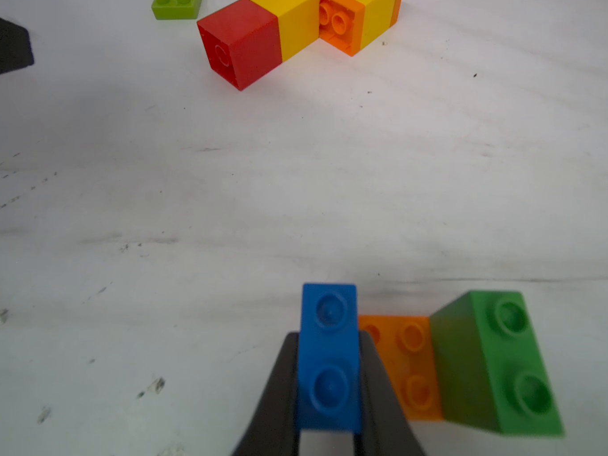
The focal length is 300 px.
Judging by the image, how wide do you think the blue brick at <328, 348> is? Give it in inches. 0.6 inches
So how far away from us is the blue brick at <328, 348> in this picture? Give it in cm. 7.7 centimetres
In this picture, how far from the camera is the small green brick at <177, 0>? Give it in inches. 9.0 inches
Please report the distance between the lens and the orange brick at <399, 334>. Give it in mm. 105 millimetres
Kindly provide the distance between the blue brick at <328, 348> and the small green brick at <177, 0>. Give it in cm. 25.6 centimetres
